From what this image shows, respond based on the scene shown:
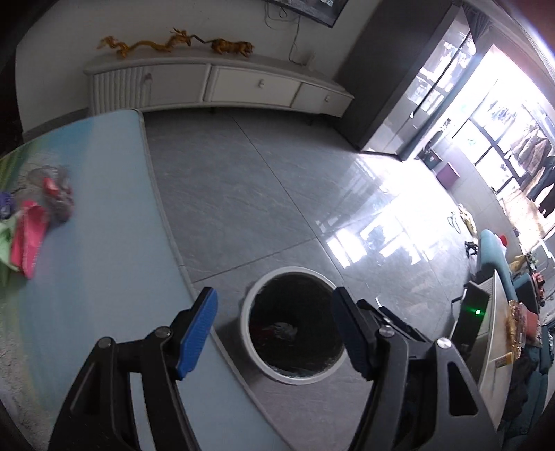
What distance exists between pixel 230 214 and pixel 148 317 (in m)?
0.675

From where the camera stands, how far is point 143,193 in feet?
0.644

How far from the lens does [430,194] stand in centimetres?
201.8

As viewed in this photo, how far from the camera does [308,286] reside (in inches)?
18.92

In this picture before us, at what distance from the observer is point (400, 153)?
204.7 centimetres

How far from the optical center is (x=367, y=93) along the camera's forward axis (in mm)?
1317

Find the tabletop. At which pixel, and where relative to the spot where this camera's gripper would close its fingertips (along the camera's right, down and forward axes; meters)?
[104, 243], offset (-0.160, -0.026, 0.023)

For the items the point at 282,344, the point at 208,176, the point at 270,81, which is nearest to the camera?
the point at 282,344

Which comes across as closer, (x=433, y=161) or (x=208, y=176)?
(x=208, y=176)

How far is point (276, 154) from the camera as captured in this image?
113.2 cm

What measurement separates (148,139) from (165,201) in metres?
0.436

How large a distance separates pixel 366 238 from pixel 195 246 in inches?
32.62

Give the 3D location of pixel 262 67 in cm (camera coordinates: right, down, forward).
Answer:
(-6.7, -91.4, 91.2)

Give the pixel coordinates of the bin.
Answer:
(248, 333)

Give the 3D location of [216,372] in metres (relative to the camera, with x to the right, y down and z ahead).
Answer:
(-0.046, 0.110, 0.138)

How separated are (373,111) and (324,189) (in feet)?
2.979

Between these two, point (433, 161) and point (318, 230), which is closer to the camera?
point (318, 230)

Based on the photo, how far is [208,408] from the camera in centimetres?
11.8

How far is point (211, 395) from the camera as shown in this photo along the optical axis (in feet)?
0.411
